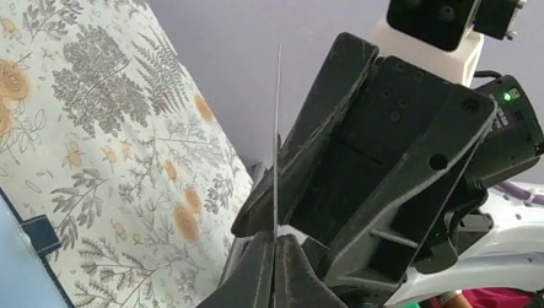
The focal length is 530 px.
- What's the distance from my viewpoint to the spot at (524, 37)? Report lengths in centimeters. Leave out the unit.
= 69.7
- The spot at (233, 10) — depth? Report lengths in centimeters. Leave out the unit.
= 71.6
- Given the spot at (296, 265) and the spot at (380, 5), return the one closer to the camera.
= spot at (296, 265)
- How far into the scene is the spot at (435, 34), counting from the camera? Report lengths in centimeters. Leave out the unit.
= 27.0
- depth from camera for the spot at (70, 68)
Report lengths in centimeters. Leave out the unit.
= 43.5
